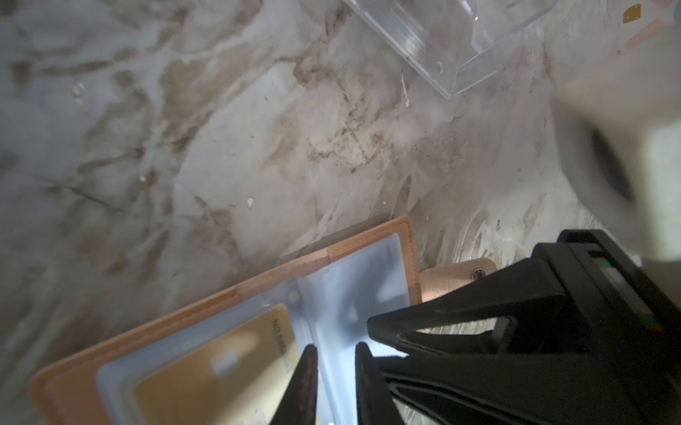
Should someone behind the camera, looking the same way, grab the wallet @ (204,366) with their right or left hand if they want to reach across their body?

right

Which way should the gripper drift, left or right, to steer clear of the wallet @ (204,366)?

right

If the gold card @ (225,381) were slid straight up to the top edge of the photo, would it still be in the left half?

yes

